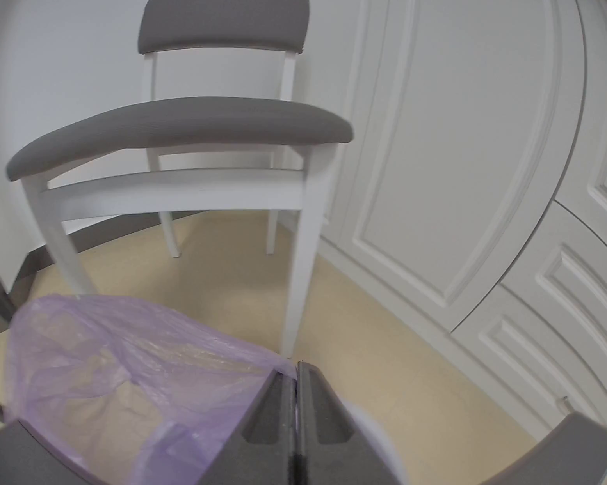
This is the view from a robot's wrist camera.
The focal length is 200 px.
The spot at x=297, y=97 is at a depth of 55.8 cm.
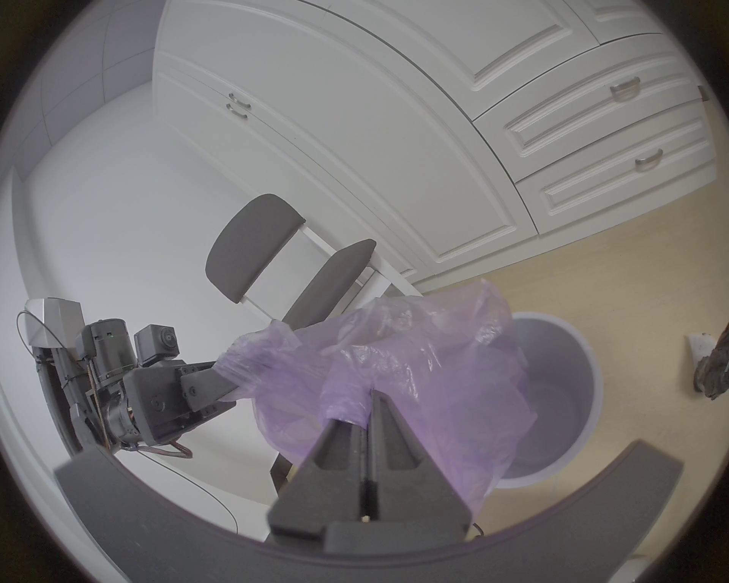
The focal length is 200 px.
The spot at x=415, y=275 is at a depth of 80.9 cm.
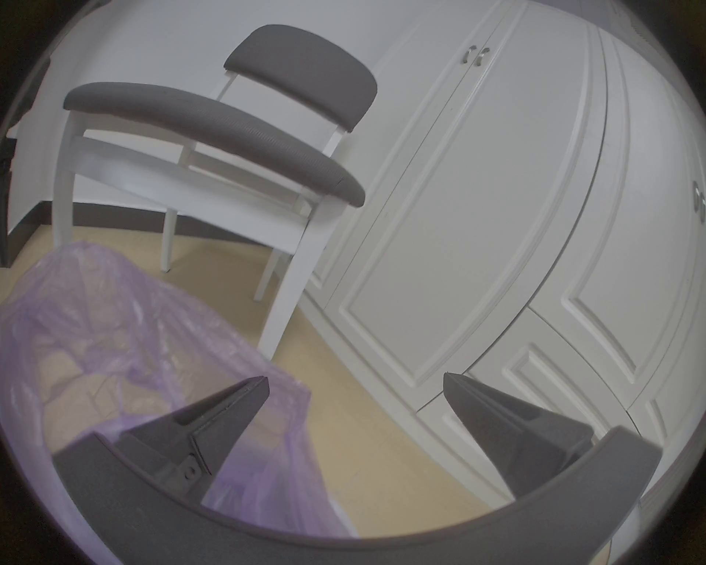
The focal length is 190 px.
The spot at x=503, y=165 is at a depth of 30.1 cm.
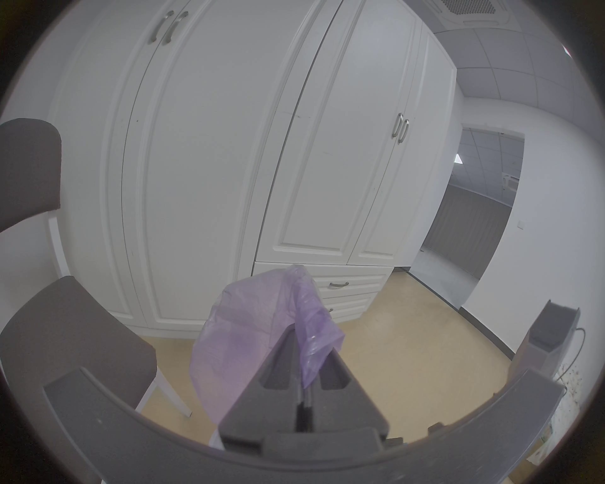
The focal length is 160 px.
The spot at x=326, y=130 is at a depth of 40.5 cm.
